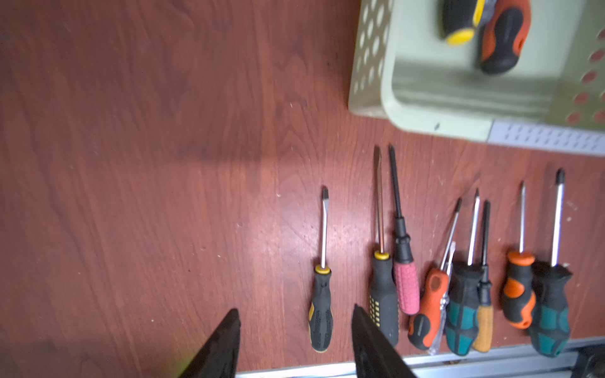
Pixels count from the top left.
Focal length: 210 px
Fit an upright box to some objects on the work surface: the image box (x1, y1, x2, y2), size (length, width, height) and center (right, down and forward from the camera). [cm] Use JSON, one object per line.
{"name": "pink handled screwdriver", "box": [389, 145, 420, 315], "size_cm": [15.6, 2.0, 2.2], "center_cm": [9.8, 4.1, 20.9]}

